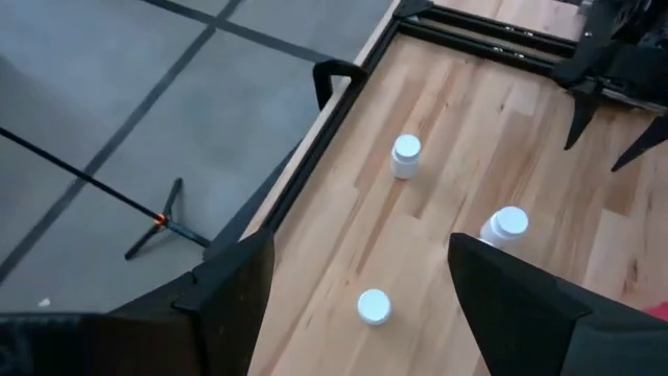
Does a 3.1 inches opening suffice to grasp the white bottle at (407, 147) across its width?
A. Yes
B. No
A

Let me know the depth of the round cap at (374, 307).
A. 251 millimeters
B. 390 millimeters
B

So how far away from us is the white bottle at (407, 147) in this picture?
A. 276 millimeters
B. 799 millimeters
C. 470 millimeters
C

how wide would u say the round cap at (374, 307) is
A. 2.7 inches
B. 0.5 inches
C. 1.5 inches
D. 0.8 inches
C

